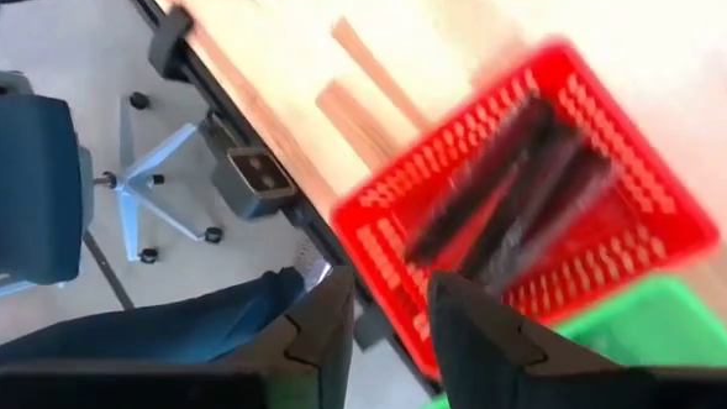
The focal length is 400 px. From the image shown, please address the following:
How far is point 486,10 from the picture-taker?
9.75 inches

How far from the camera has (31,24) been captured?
5.902 ft

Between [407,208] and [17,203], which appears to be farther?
[17,203]

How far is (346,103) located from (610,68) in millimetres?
164

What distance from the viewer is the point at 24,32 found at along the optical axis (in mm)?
1835

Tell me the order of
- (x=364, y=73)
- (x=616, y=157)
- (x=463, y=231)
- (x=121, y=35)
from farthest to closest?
(x=121, y=35) > (x=364, y=73) > (x=463, y=231) > (x=616, y=157)

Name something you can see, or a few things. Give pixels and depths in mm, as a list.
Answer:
- red tray (649, 173): 179 mm

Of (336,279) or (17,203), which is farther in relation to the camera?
(17,203)

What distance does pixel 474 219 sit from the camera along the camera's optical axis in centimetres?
26.0

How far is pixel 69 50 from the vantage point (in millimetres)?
1696

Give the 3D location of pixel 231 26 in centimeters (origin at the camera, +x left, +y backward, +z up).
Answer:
(10.9, -33.0, 14.7)

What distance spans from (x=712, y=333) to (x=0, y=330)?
3161 millimetres

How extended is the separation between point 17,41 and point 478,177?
2.468 m

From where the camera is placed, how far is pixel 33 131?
3.230ft

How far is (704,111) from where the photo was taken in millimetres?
208

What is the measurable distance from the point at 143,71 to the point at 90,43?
13.91 inches

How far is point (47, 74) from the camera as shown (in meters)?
1.779

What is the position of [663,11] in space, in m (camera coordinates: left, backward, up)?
(-0.155, -0.211, 0.100)
